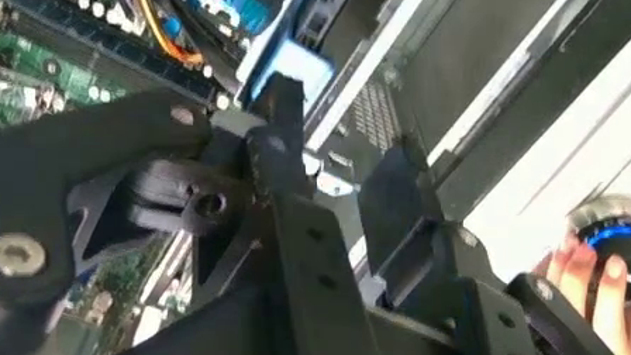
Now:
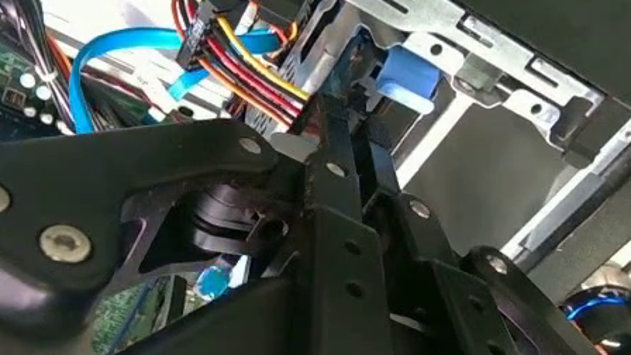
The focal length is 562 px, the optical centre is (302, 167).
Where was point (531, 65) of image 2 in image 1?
out of view
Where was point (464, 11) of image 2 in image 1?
out of view
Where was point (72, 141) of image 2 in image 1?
on the gripper
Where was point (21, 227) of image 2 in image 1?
on the gripper
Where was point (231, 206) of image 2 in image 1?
moved
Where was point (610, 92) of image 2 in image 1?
out of view
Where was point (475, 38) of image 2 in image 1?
out of view
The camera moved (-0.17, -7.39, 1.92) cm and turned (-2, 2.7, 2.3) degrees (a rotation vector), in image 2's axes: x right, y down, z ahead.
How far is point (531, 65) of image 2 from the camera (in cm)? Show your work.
In image 1: out of view, so can't triangulate
Depth ≈ 14.1 cm
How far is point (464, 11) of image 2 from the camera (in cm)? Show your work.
In image 1: out of view, so can't triangulate
Depth ≈ 13.2 cm
